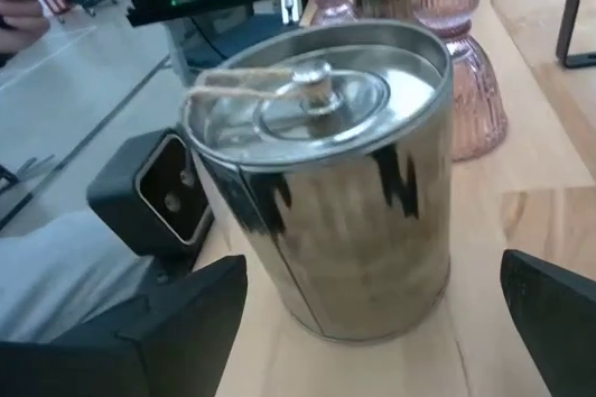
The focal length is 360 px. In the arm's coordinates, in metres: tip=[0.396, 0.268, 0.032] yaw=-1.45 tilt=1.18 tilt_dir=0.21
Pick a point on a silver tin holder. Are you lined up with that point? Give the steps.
Silver tin holder: pixel (323, 178)
Going straight down, the gripper lands at: (377, 264)
Offset right in the picture ≈ -0.006 m
Offset up in the picture ≈ -0.004 m
Picture right, in the arm's axes = (cos(yaw), sin(yaw)) = (cos(-1.45), sin(-1.45)) = (0.121, -0.993)
Picture up, in the arm's axes = (-sin(yaw), cos(yaw)) = (0.993, 0.121)
Move = offset right * picture right + offset up * picture up = -0.006 * (0.121, -0.993) + (-0.004) * (0.993, 0.121) = (-0.005, 0.005) m
New position = tip + move = (0.396, 0.268) + (-0.005, 0.005) = (0.391, 0.273) m
Length of the move = sqrt((-0.005)^2 + 0.005^2) = 0.007 m
Lined up (within 0.02 m)? 0.007 < 0.02, so yes
